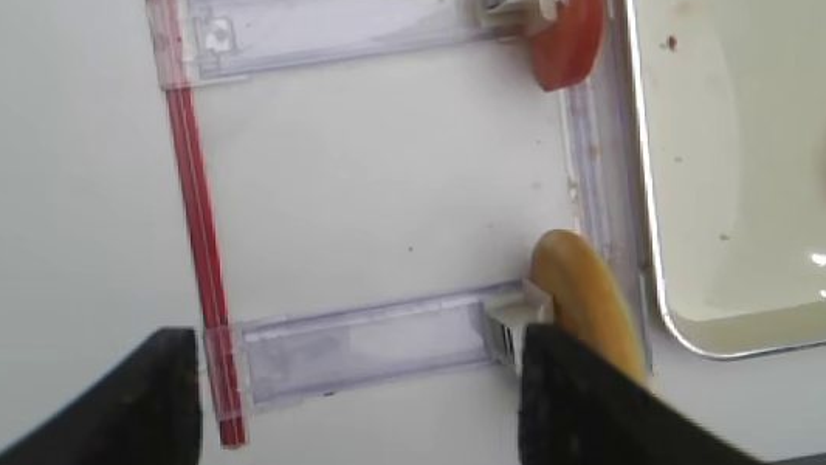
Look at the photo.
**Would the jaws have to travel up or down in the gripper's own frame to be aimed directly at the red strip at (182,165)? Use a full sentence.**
In the gripper's frame, pointing straight at the red strip at (182,165) requires the gripper to move down.

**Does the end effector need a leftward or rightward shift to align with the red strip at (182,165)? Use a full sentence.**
Measured against the claw, the red strip at (182,165) lies left.

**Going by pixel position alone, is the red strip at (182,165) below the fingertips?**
No.

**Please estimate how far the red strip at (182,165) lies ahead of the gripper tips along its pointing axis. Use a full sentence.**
Along the tool axis, the red strip at (182,165) sits beyond the tool tip by 20 centimetres.

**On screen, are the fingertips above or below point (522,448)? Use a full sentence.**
The fingertips appear above point (522,448) in the picture.

